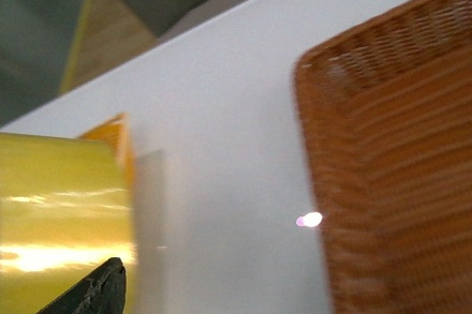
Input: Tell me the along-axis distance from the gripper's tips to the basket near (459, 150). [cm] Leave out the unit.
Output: 28.4
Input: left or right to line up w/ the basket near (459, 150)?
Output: right
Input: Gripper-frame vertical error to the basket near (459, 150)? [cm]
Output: down 11.0
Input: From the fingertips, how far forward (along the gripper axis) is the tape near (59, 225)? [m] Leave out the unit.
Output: 0.065
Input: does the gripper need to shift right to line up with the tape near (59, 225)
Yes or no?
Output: No
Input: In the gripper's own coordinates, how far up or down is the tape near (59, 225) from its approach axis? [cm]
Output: down 3.5
